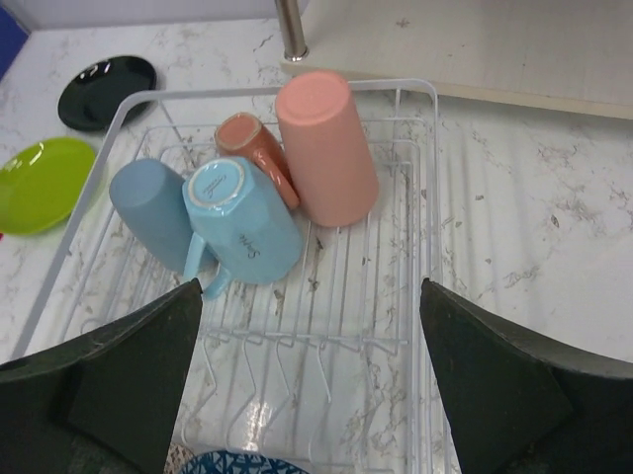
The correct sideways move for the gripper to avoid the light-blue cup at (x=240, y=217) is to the right.
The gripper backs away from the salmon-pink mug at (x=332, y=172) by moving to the left.
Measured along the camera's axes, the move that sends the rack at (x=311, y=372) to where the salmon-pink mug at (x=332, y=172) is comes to 0.7 in to the right, 7.0 in up and 1.3 in back.
